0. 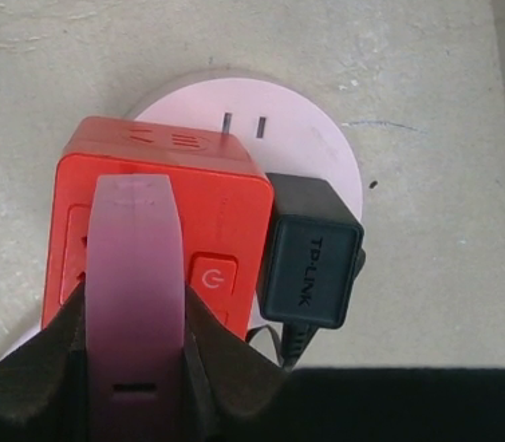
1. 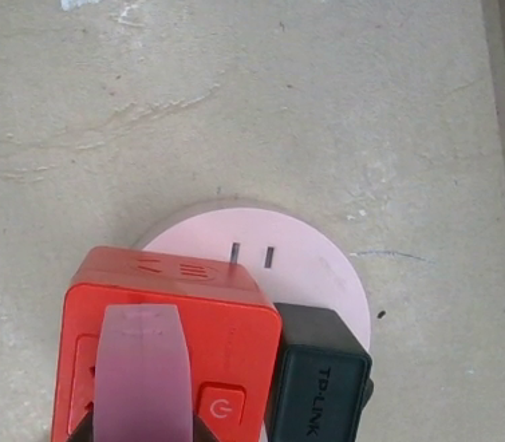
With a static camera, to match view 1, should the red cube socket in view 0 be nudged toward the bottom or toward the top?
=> Toward the bottom.
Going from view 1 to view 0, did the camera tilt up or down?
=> Down.
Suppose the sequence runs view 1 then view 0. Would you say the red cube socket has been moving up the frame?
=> Yes.
